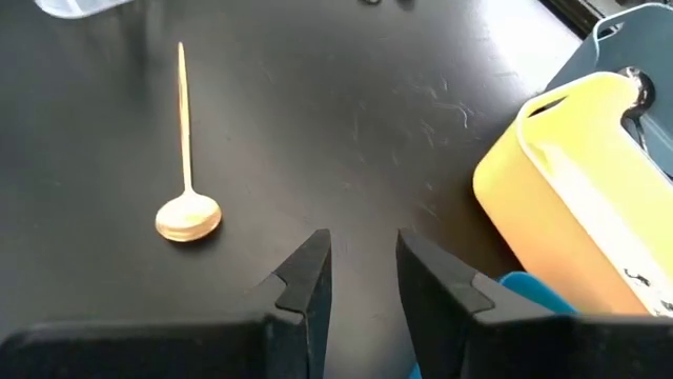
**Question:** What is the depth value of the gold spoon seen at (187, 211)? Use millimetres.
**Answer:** 227 mm

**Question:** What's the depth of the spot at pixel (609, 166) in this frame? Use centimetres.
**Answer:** 28.8 cm

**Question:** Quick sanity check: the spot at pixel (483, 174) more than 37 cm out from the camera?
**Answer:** no

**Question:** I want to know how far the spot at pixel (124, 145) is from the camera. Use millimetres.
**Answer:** 246 mm

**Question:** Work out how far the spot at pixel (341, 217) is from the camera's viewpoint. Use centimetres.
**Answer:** 25.8 cm

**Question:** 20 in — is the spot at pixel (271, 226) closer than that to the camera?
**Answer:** yes

